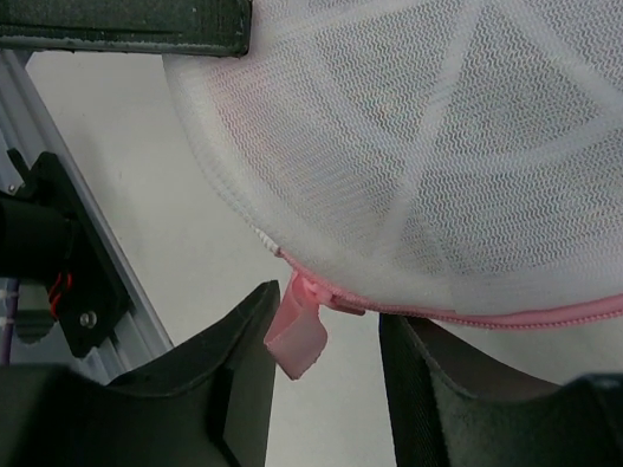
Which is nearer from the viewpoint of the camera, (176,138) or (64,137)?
(176,138)

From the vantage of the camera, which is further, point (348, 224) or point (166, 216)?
point (166, 216)

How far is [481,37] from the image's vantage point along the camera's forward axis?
8.7cm

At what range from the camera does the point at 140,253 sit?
37.0 centimetres

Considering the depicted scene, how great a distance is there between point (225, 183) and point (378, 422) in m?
0.181

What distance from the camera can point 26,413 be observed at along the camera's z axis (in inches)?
1.33

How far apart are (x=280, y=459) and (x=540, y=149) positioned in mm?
247

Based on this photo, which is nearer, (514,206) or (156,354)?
(514,206)

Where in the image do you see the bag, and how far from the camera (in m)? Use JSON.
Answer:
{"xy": [474, 149], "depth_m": 0.092}

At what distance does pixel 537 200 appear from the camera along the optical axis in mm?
89

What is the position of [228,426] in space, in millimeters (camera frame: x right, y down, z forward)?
(-14, 32, 79)

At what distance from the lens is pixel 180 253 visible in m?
0.345

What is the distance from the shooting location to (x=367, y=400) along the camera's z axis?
25.1cm

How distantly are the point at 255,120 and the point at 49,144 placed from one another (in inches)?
17.05

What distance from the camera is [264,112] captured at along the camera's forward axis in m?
0.109

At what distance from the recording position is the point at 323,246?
0.110 metres

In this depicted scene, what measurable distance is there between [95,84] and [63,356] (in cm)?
24.8

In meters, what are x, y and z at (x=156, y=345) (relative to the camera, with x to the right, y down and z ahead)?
(-0.112, 0.082, 0.342)
